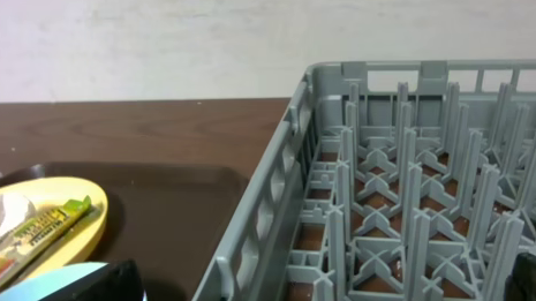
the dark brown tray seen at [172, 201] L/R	left
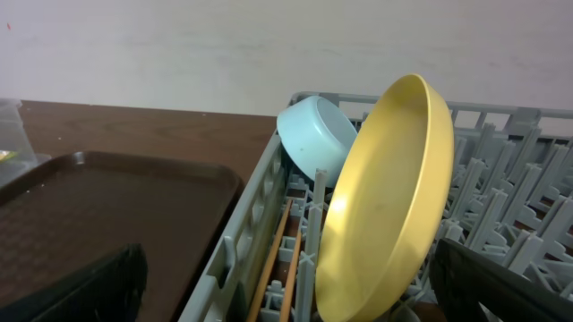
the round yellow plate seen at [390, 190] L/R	right
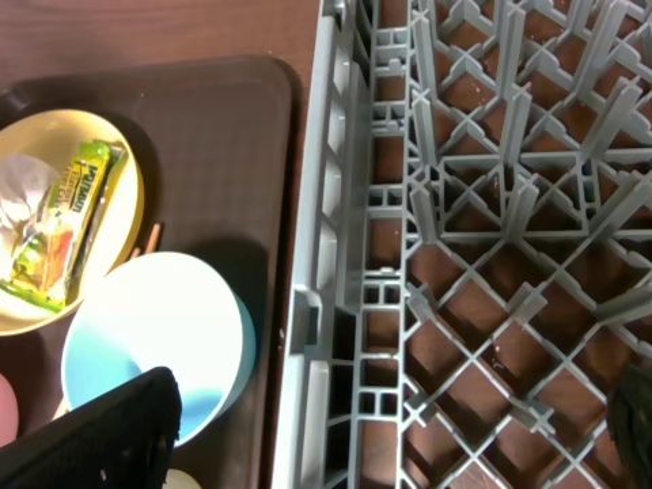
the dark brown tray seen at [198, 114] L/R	left
